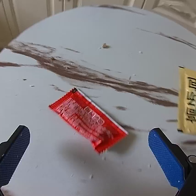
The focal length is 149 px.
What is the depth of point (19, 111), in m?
0.149
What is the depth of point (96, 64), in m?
0.197
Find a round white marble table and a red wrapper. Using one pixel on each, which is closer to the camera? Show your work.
Round white marble table: pixel (64, 178), depth ~ 11.8 cm
Red wrapper: pixel (88, 121), depth ~ 15.2 cm
Depths: 11.8 < 15.2
Answer: round white marble table
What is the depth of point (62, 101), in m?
0.162
